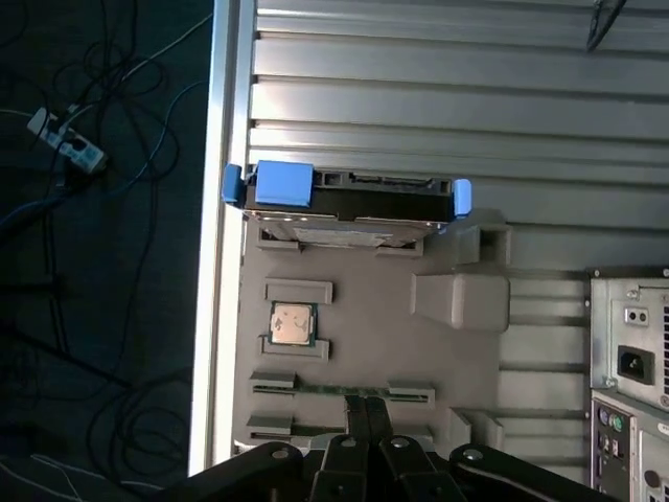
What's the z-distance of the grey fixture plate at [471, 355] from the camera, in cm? 34.6
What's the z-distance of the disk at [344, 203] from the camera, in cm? 20.0
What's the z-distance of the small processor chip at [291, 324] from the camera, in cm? 33.4
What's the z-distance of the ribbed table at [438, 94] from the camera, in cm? 36.0
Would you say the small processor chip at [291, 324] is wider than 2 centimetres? Yes.
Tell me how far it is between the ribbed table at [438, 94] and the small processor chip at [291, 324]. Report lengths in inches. 9.2
